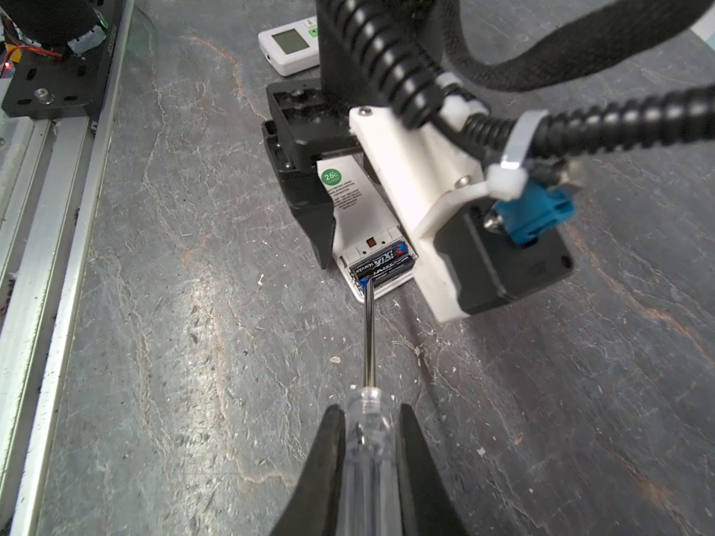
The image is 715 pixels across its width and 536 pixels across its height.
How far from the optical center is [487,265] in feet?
0.30

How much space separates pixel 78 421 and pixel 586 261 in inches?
14.06

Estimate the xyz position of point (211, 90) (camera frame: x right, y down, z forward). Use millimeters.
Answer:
(-142, -162, 295)

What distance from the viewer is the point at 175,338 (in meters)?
0.20

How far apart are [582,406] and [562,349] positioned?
0.111ft

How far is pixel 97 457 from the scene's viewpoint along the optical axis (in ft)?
0.57

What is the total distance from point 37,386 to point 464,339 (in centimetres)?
26.6

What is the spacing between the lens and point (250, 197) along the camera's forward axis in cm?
24.6

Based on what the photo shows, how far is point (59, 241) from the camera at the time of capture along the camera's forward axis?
0.23 metres

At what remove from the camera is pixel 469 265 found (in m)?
0.10

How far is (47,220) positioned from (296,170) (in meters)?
0.21

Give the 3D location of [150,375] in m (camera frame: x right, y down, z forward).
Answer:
(-0.126, 0.062, 0.192)

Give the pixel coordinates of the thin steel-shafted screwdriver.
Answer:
(368, 334)

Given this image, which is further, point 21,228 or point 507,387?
point 21,228

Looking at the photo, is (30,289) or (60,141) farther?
(60,141)

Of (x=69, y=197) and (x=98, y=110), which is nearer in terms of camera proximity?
(x=69, y=197)

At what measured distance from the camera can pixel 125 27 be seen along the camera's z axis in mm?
328

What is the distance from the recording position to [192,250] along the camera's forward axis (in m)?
0.23
